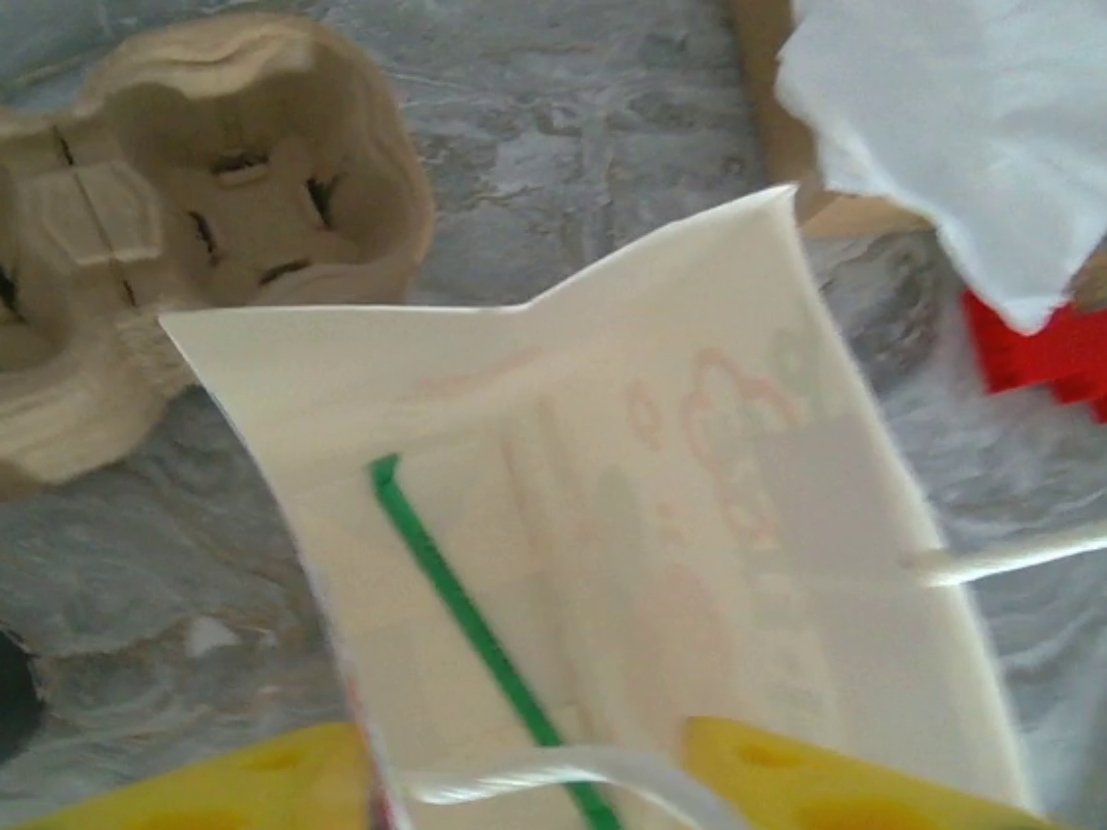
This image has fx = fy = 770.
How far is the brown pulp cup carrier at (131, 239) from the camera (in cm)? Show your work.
Actual size ≈ 12.5 cm
Edges: (100, 64), (162, 408)
Apparent size = sqrt((162 - 100)^2 + (408 - 64)^2) = 350 px
Depth = focal length * actual size / apparent size = 770 * 12.5 / 350 = 27.5 cm
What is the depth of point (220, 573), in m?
0.36
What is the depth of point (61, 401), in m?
0.23
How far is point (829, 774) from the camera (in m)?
0.07
